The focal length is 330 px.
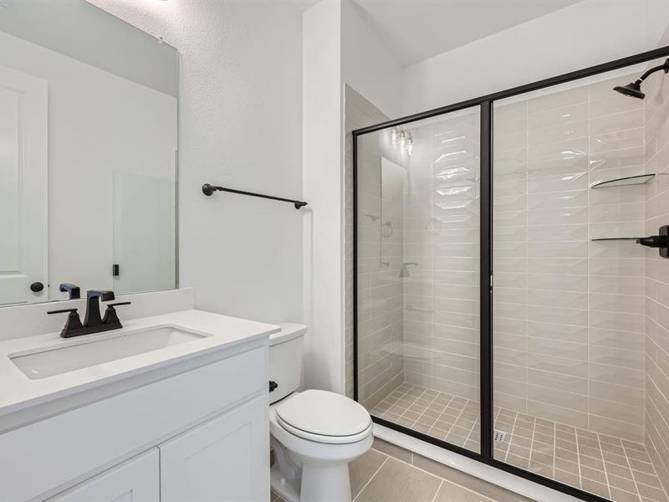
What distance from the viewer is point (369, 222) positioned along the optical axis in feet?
6.85

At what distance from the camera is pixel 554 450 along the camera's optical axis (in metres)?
1.70

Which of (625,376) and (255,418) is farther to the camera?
(625,376)

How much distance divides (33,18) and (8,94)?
28 cm

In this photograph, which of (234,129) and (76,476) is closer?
(76,476)

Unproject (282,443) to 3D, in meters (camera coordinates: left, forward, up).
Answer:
(0.22, 1.36, -0.80)

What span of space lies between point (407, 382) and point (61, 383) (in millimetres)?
1952

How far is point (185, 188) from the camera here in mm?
1424

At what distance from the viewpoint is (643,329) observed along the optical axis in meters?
1.71

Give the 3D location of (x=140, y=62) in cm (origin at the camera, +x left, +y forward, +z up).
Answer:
(76, 129, 74)

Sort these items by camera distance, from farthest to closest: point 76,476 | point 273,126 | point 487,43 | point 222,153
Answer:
point 487,43 → point 273,126 → point 222,153 → point 76,476

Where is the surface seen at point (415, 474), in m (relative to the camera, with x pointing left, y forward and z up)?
(-0.40, 1.63, -1.12)

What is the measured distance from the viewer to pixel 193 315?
1.33 m

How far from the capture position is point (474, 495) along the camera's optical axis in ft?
4.86

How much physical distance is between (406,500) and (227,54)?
2247mm

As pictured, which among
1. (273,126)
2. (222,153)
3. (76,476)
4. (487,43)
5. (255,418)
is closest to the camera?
(76,476)

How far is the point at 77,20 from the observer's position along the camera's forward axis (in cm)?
113

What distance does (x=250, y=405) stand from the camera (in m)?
1.06

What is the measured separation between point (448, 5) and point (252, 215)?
1.77 metres

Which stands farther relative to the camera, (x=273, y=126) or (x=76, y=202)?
(x=273, y=126)

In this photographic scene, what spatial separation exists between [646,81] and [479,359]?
1520mm

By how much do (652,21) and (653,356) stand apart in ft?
5.97

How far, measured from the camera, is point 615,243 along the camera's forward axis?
5.83 ft
